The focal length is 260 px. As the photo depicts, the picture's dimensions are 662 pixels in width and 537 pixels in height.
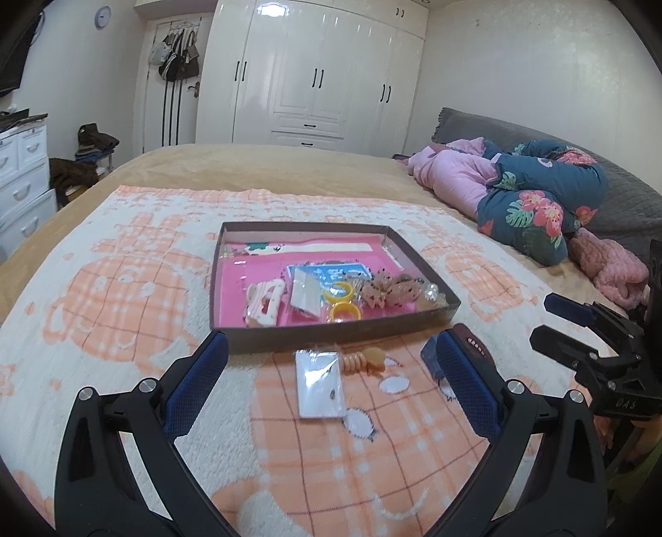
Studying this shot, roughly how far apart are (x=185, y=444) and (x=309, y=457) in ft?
0.316

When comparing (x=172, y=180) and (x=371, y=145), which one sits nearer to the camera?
(x=172, y=180)

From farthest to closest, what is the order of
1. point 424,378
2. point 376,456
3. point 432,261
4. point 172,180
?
1. point 172,180
2. point 432,261
3. point 424,378
4. point 376,456

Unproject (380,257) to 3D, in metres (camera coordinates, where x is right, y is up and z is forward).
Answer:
(0.086, 0.011, 0.442)

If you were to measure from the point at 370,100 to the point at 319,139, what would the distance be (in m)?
0.747

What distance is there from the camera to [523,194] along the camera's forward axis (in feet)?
2.016

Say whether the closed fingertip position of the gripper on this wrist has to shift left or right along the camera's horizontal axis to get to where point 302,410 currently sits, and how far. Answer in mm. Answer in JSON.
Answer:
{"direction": "left", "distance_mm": 22}

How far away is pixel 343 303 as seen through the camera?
295mm

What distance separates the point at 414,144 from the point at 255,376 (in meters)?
2.999

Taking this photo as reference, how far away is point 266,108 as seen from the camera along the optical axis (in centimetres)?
216.5

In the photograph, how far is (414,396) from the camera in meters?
0.216

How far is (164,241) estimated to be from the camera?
1.171 feet

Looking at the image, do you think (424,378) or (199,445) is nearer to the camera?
(199,445)

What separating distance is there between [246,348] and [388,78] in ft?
10.052

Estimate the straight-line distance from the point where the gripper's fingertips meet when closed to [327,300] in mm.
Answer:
175

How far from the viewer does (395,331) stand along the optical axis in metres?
0.284

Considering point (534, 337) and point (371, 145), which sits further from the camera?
point (371, 145)

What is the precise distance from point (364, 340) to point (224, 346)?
20.0 cm

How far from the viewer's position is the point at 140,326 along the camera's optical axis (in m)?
0.215

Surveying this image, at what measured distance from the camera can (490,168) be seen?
77.1cm

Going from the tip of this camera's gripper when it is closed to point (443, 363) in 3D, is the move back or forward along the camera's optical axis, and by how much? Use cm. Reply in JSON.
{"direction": "back", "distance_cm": 3.4}

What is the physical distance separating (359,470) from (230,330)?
16.1 cm

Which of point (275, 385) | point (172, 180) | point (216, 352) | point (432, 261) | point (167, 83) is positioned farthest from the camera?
point (167, 83)

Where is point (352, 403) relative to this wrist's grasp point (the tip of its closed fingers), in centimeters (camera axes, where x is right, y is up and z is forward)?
(2.0, -9.0, 7.1)

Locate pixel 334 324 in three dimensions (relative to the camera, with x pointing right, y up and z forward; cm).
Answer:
(0.3, -5.8, 23.9)

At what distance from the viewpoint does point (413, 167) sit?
4.469 ft

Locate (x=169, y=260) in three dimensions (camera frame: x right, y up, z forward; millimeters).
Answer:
(-237, 5, 321)
